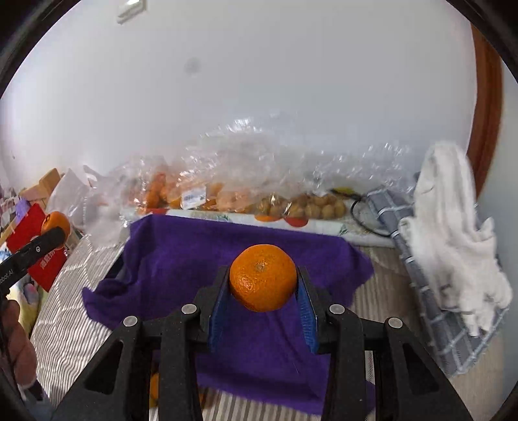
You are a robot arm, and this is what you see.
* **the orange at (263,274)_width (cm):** 3.7
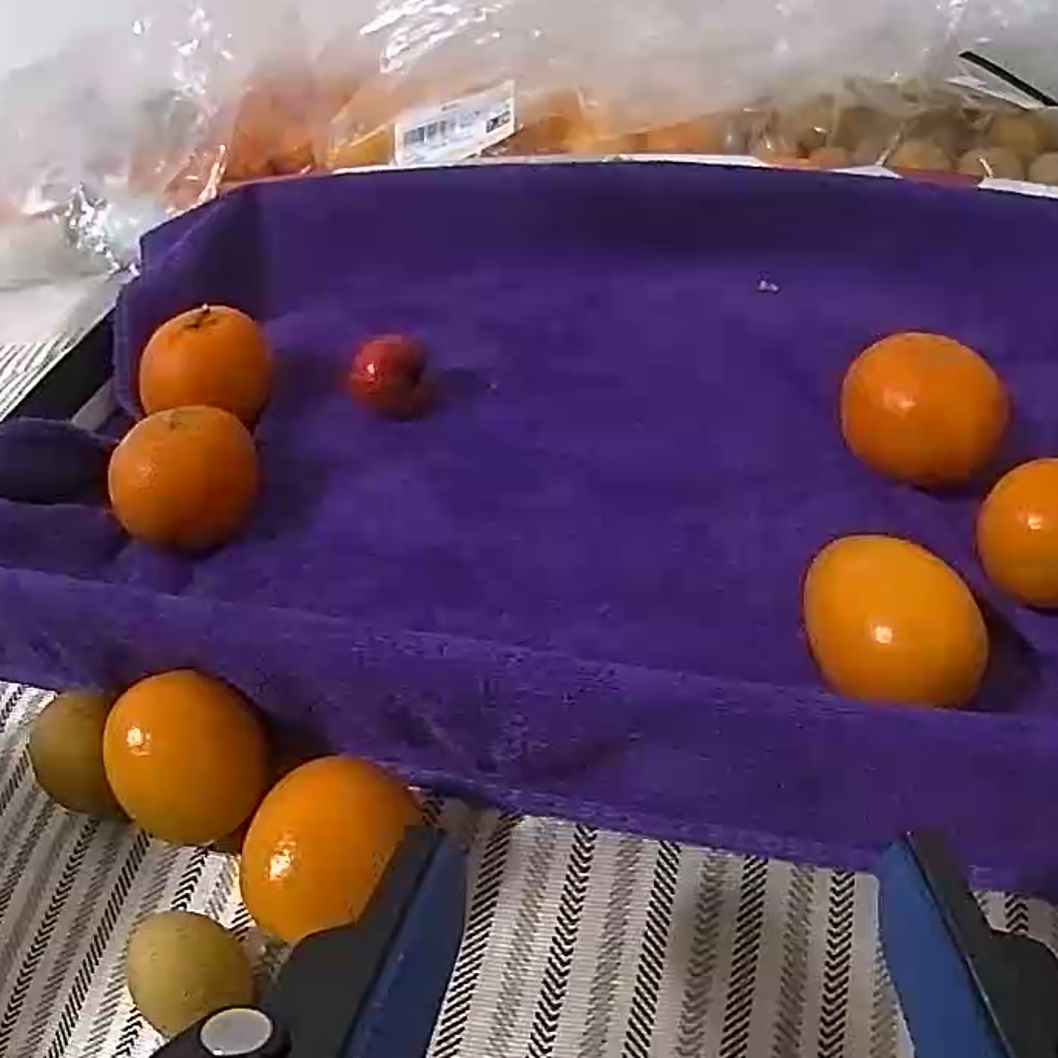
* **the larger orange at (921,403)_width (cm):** 3.9
